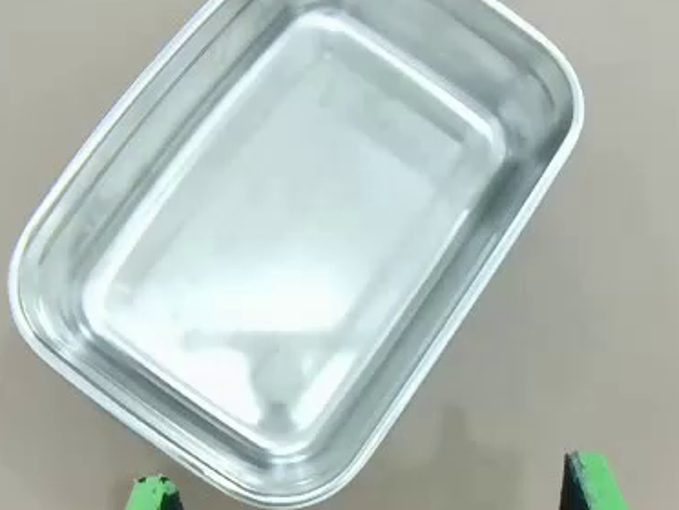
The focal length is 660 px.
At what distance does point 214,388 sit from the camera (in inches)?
9.59

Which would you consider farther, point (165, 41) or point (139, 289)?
point (165, 41)

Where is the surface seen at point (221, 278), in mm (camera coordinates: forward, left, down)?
(252, 45, 9)

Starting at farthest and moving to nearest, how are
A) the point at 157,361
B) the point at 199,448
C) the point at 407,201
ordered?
the point at 407,201
the point at 157,361
the point at 199,448

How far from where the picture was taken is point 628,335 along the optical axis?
264 millimetres

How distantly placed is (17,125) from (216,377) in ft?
0.446

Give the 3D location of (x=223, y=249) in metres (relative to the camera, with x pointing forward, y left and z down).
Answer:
(0.254, 0.045, -0.003)

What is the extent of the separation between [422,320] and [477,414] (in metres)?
0.044

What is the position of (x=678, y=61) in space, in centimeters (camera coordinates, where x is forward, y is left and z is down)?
(29.5, -16.6, -10.2)

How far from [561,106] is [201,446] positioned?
181 mm

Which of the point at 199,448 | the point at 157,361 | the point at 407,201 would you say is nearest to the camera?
the point at 199,448

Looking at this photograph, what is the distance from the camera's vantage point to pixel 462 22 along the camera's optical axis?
0.805ft

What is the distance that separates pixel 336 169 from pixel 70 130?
0.111 meters

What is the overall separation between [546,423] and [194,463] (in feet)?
0.461

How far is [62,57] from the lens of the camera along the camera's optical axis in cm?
26.3

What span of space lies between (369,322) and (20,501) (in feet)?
0.510

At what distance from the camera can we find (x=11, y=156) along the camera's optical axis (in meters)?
0.253

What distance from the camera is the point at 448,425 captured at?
249 mm

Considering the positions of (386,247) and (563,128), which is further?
(386,247)

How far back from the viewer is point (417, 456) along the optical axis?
0.246 m

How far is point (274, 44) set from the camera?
273 millimetres

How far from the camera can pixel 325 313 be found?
0.253 meters
